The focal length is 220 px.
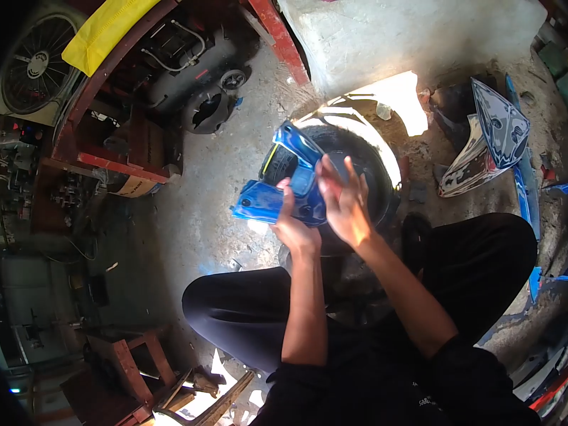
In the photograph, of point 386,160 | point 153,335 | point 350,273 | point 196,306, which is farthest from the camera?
point 153,335

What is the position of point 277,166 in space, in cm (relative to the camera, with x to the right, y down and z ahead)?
(-1.9, -12.1, 56.7)

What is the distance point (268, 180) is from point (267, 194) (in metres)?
0.197

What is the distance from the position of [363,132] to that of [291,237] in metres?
0.316

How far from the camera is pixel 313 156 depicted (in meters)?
0.403

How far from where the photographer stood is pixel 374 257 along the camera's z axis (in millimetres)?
317

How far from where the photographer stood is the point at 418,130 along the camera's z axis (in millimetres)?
612

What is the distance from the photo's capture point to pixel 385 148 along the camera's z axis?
0.437m

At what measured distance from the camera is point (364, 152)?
57.8 centimetres

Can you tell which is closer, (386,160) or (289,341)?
(289,341)

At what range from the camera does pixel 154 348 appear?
743 millimetres

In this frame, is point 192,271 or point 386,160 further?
point 192,271

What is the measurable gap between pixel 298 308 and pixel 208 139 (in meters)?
0.876

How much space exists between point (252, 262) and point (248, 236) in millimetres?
104

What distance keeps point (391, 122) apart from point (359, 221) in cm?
53.7

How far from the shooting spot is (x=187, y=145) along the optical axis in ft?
3.306

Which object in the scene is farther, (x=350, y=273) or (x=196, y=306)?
(x=350, y=273)

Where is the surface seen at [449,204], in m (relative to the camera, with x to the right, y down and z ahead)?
(0.552, -0.034, 0.578)

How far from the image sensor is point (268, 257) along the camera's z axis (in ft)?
2.611

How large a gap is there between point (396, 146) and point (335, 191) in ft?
1.530

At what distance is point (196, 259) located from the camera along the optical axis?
3.025ft

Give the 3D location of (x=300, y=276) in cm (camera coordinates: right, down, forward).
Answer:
(2.7, 10.4, 35.1)

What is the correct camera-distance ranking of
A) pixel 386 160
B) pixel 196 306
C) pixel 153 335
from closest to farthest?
pixel 196 306
pixel 386 160
pixel 153 335
